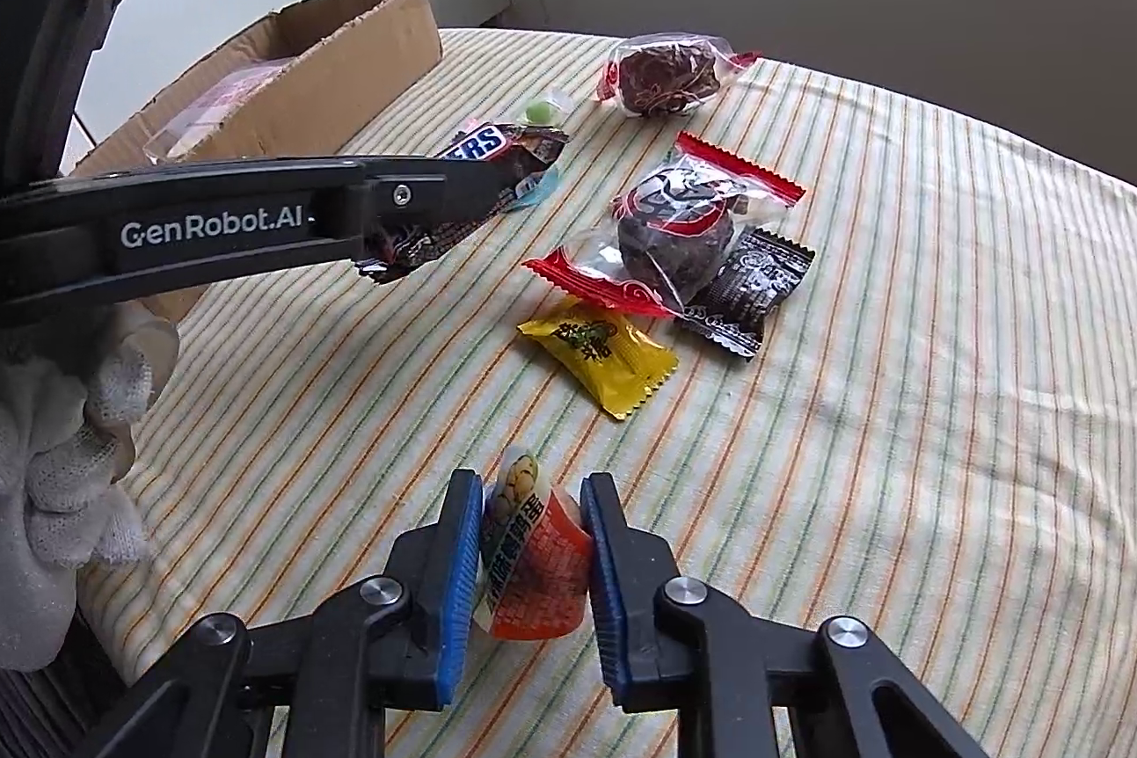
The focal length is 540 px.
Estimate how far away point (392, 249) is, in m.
0.15
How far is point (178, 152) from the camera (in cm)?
25.8
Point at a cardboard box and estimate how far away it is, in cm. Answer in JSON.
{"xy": [362, 43], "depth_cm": 25.3}
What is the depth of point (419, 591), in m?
0.08
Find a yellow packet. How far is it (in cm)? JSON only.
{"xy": [601, 348], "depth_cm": 15.9}
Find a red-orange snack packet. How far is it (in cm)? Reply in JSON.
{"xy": [533, 574], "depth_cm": 9.7}
